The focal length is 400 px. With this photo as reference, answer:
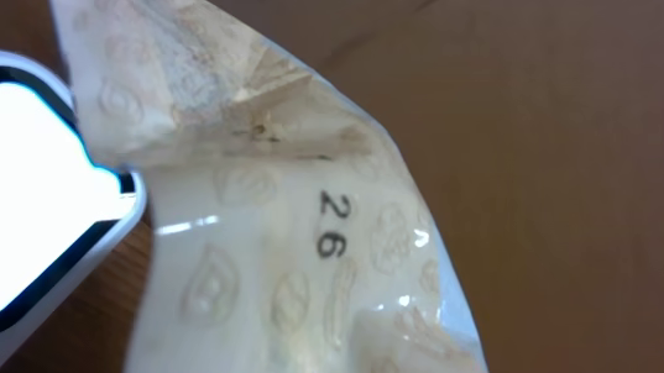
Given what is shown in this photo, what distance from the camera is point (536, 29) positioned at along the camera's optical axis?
0.210m

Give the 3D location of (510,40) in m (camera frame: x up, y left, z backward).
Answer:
(0.077, -0.094, -0.214)

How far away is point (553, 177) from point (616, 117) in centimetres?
5.0

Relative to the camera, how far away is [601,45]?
0.213 metres

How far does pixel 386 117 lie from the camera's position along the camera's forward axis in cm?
24.4

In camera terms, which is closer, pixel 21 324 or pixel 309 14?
pixel 21 324

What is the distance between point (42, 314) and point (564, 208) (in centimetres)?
30.6

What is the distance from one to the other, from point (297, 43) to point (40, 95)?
0.121 m

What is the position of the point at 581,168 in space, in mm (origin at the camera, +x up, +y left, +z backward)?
(12, -163, -262)

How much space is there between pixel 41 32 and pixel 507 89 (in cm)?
25.8

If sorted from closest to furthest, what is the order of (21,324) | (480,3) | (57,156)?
(21,324), (57,156), (480,3)

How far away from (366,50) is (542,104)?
0.357 feet

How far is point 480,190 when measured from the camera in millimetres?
277

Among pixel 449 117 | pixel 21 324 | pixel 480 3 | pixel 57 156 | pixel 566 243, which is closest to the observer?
pixel 21 324

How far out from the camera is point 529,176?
0.269 meters

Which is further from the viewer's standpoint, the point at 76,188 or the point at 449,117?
the point at 449,117

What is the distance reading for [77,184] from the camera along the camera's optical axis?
0.164 m

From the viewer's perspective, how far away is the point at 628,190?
0.892 ft

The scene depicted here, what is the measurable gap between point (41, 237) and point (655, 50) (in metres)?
0.303

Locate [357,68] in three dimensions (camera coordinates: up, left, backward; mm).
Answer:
(66, -14, -225)

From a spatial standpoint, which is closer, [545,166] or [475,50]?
[475,50]

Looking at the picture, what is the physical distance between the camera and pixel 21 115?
0.153 meters

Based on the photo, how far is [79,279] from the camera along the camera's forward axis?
0.158 meters
